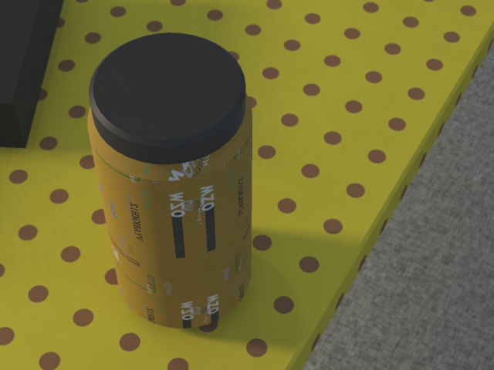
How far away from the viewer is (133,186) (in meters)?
0.401

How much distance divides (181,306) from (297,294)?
2.71 inches

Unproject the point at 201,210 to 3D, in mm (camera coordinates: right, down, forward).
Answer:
(-19, 11, 414)

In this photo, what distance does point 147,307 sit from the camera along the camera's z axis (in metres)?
0.481

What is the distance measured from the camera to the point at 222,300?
18.91 inches

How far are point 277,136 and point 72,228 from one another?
0.434ft

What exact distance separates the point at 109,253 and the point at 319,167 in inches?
5.14

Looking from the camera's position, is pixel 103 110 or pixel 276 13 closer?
pixel 103 110

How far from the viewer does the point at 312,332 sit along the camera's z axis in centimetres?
49.6

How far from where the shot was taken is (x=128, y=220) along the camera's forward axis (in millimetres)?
424

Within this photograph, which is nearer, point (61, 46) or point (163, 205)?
point (163, 205)

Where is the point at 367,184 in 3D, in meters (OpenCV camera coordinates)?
(0.068, 0.000, 0.553)

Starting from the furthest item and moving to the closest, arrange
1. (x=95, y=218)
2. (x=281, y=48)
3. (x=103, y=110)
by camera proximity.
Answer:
(x=281, y=48) > (x=95, y=218) > (x=103, y=110)

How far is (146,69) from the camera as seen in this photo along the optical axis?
404mm

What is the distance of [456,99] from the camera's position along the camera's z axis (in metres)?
0.615

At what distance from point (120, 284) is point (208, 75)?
0.461 ft

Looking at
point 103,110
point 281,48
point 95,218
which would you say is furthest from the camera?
point 281,48

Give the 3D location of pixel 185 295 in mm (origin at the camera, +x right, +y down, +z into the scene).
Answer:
(-29, 53, 464)

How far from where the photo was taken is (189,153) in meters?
0.386

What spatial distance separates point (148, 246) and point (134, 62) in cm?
8.3

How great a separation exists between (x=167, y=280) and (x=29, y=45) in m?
0.192

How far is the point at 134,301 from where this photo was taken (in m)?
0.485
